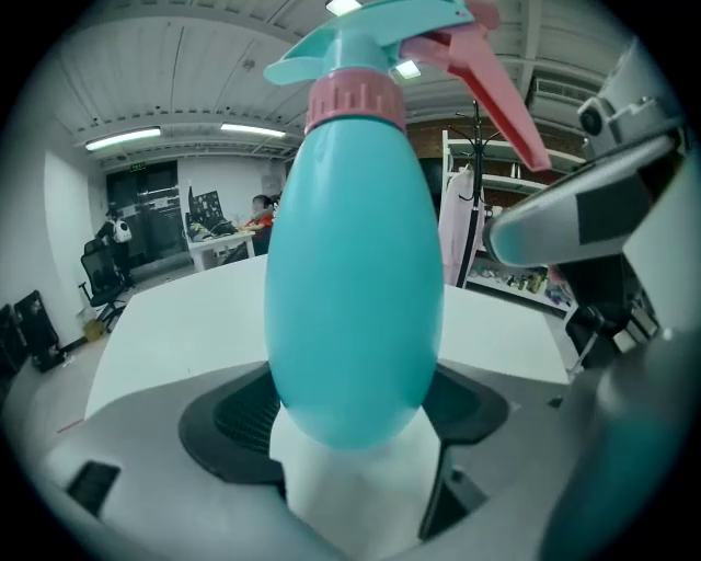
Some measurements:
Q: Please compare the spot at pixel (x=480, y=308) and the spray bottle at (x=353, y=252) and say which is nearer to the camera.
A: The spray bottle at (x=353, y=252) is the nearer one.
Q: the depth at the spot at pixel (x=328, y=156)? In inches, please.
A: It's roughly 1.6 inches from the lens.
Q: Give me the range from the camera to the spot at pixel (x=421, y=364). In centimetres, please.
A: Estimated at 5.2 centimetres.
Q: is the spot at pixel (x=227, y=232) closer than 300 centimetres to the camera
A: yes
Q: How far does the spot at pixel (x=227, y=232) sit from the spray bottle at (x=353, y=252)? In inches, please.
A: approx 74.8 inches
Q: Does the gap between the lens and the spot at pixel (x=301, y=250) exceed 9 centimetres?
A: no
